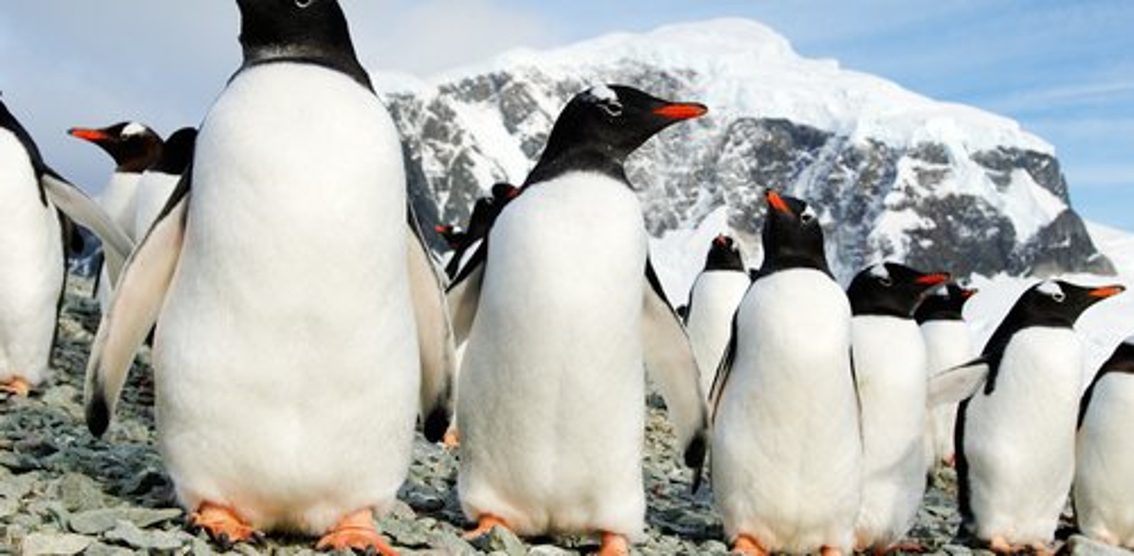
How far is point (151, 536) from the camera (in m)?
3.20
